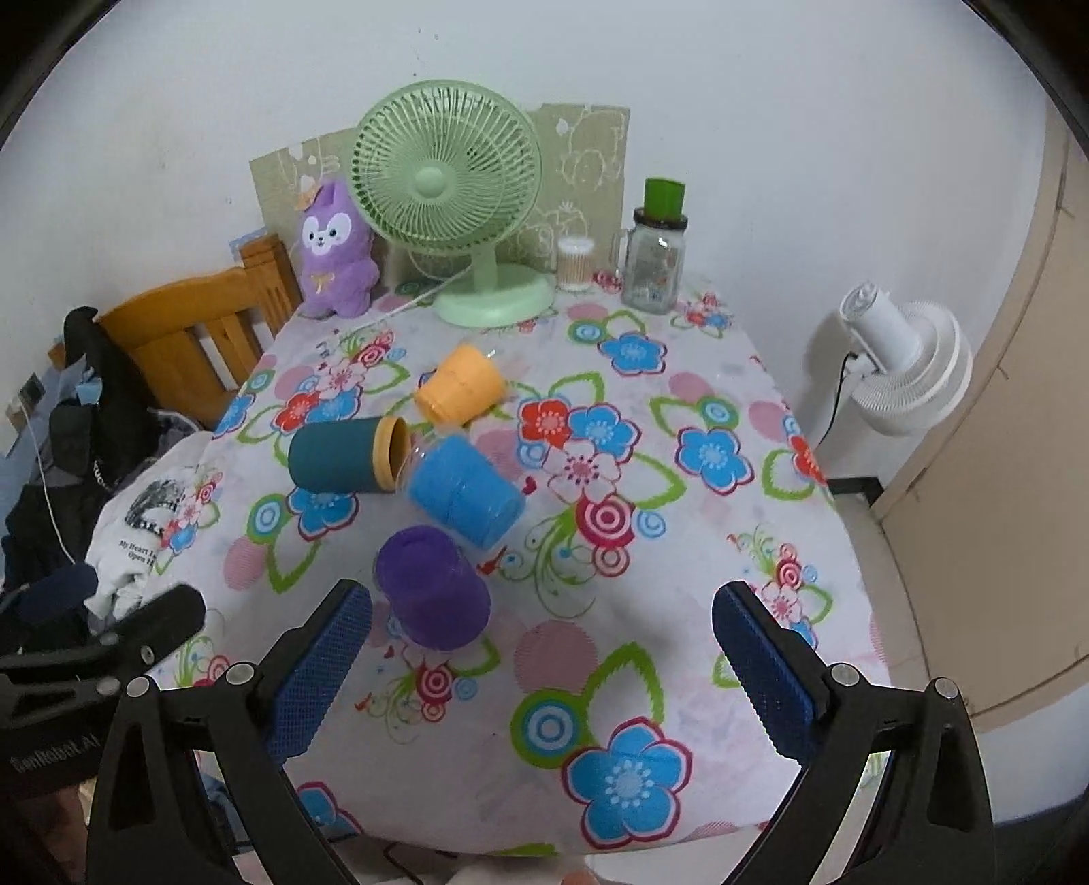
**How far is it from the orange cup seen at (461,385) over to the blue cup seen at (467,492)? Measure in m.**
0.126 metres

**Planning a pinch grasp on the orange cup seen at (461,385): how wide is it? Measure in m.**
0.081 metres

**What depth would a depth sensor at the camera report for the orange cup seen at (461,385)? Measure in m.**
0.381 metres

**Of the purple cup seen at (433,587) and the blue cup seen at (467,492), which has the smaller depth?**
the purple cup

